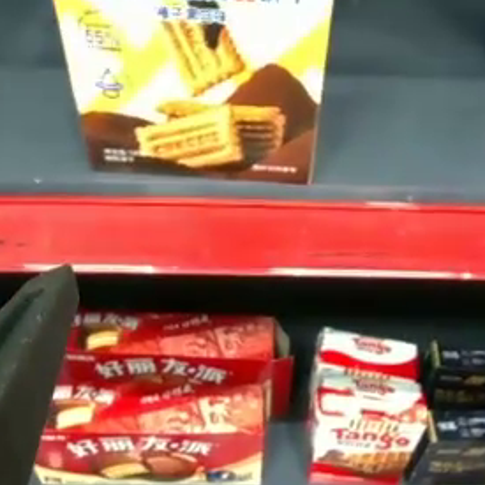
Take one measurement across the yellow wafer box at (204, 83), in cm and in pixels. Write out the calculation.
Real size ≈ 11.7 cm
Edges: (71, 83), (323, 83)
Size in pixels = 323 − 71 = 252 px
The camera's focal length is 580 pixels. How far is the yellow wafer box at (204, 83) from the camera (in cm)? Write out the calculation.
Distance = focal length × real size / size in pixels = 580 × 11.7 / 252 = 26.9 cm
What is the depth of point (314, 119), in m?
0.275
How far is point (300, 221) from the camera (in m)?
0.301
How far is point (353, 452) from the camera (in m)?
0.615
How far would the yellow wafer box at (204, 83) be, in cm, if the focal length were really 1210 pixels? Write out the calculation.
Distance = focal length × real size / size in pixels = 1210 × 11.7 / 252 = 56.2 cm
